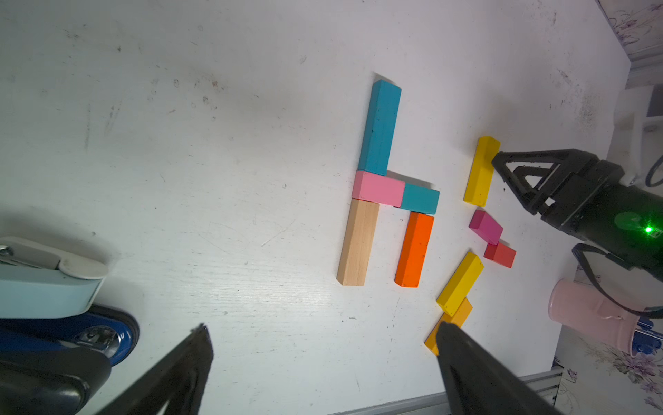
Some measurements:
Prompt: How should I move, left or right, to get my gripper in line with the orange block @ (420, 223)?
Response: Pretty sure it's right.

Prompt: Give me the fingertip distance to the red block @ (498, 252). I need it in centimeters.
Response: approx 38.8cm

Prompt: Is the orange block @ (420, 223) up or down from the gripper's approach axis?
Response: Shift down.

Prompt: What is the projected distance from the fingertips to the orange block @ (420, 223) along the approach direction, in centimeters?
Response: Approx. 18.7cm.

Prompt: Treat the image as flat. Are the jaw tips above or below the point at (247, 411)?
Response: In the image, the jaw tips are above the point at (247, 411).

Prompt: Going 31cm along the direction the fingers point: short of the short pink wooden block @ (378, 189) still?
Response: nope

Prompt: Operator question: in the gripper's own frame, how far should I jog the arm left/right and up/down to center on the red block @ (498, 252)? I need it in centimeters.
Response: The gripper should go 27.2cm to the right and 14.4cm down.

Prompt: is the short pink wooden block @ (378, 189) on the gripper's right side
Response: yep

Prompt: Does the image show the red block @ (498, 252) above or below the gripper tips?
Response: The red block @ (498, 252) appears above the gripper tips in the image.

